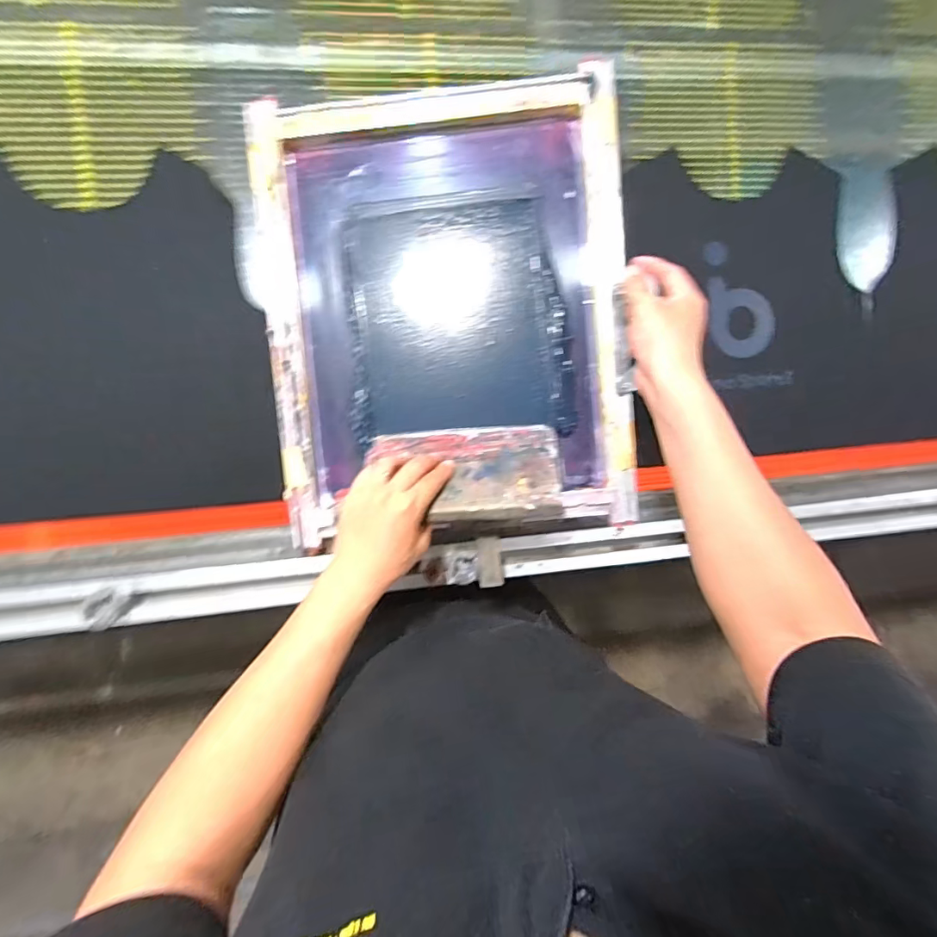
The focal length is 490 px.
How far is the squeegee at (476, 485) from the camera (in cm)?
53.6
